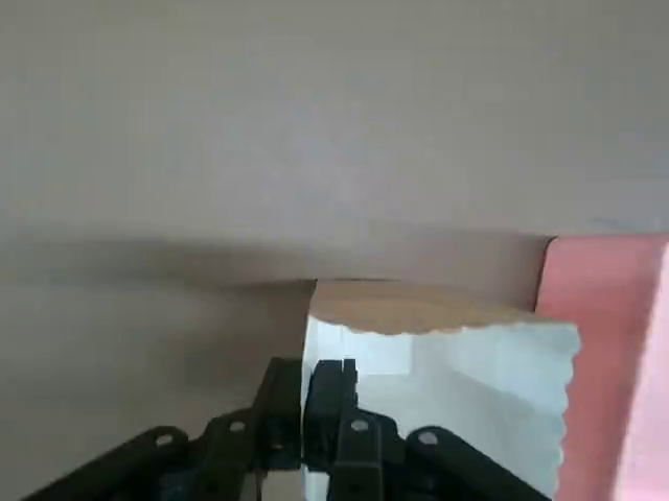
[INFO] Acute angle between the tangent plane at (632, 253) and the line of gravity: 5°
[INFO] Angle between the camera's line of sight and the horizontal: 80°
